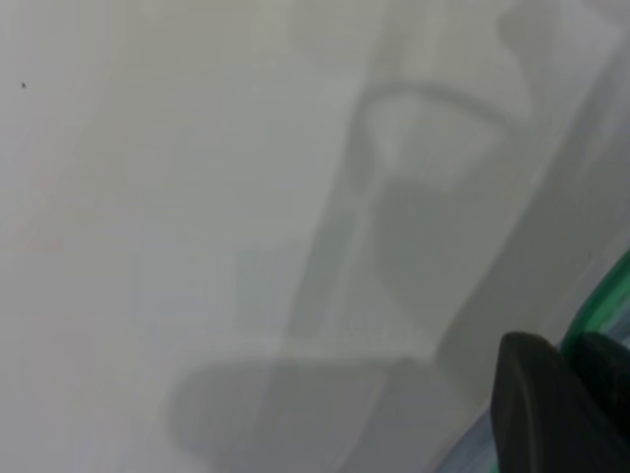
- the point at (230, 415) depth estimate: 7.1 inches
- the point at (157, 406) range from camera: 7.0 inches
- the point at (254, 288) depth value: 7.3 inches
